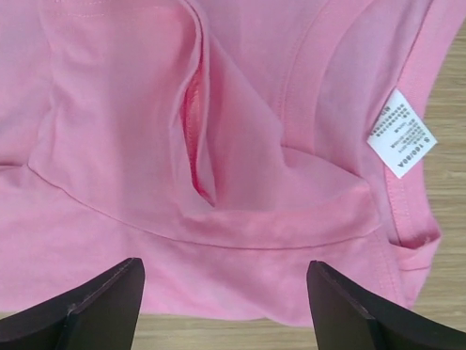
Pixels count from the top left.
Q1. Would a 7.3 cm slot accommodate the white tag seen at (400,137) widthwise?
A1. yes

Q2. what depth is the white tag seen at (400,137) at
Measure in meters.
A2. Depth: 0.213 m.

